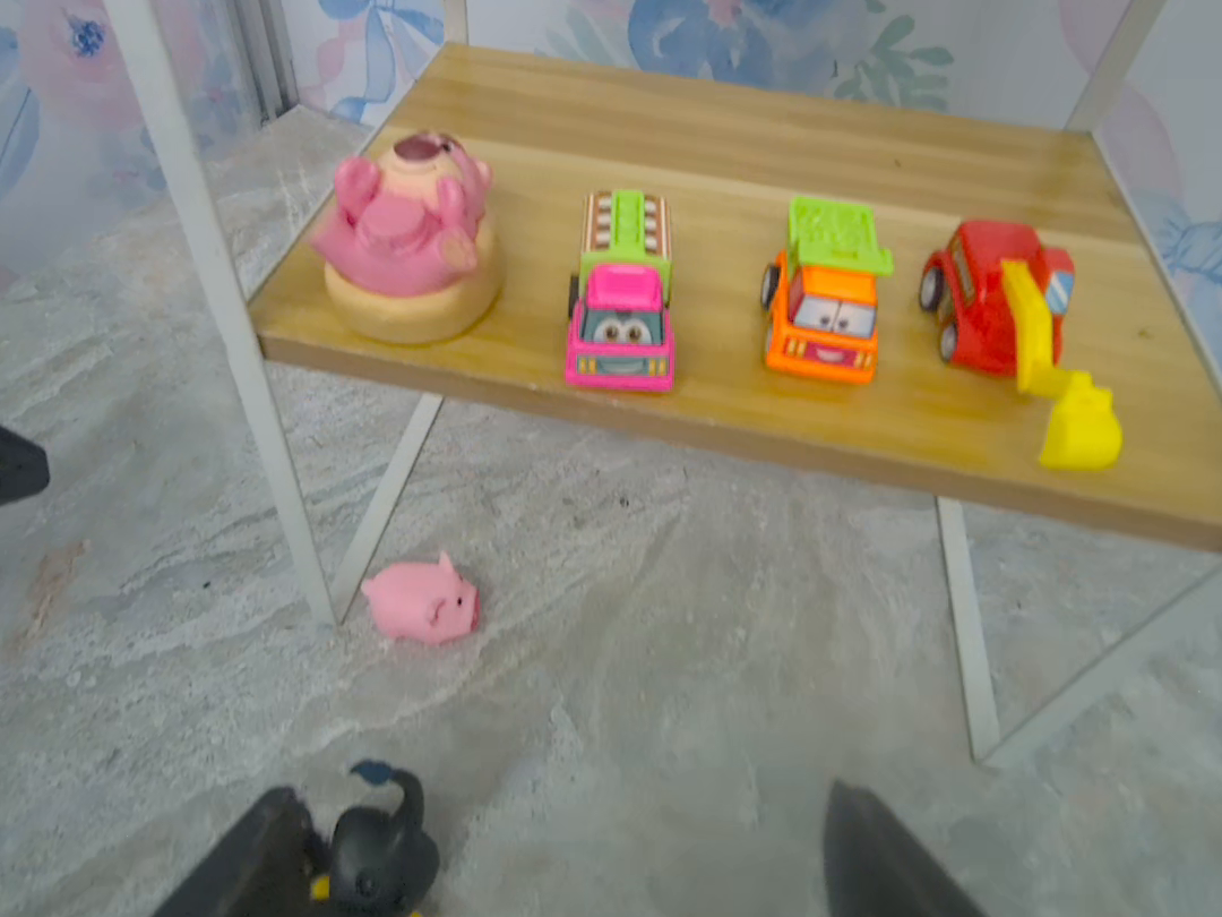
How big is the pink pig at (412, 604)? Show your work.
True span ≈ 4.4 cm
Opposite edges: (373, 616), (475, 587)
Apparent span = sqrt((475 - 373)^2 + (616 - 587)^2) = 106 px
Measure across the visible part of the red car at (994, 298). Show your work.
True span ≈ 4.3 cm
Opposite edges: (982, 370), (1007, 223)
Apparent span = sqrt((1007 - 982)^2 + (370 - 223)^2) = 149 px
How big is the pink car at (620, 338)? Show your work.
True span ≈ 3.1 cm
Opposite edges: (618, 388), (625, 264)
Apparent span = sqrt((625 - 618)^2 + (388 - 264)^2) = 124 px
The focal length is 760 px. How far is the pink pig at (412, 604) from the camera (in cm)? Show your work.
Depth = focal length * true span / apparent span = 760 * 4.4 / 106 = 31.5 cm
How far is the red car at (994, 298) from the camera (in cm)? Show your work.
Depth = focal length * true span / apparent span = 760 * 4.3 / 149 = 21.9 cm
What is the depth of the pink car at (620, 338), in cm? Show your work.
Depth = focal length * true span / apparent span = 760 * 3.1 / 124 = 19.0 cm
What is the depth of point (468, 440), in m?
0.414
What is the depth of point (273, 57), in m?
0.659
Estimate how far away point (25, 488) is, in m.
0.247
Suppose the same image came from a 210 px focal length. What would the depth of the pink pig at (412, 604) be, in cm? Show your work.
Depth = focal length * true span / apparent span = 210 * 4.4 / 106 = 8.7 cm
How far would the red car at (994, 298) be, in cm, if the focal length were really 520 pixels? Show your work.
Depth = focal length * true span / apparent span = 520 * 4.3 / 149 = 15.0 cm
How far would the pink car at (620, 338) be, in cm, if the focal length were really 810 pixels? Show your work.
Depth = focal length * true span / apparent span = 810 * 3.1 / 124 = 20.2 cm
